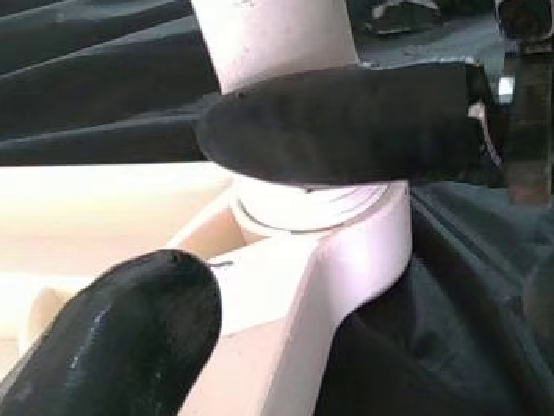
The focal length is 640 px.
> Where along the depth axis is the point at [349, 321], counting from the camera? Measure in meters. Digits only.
0.219
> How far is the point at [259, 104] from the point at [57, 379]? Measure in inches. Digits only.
4.0
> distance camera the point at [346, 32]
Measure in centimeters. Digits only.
17.2
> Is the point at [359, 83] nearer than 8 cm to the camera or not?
nope
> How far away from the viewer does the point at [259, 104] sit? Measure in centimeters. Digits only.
15.7
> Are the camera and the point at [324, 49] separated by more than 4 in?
yep
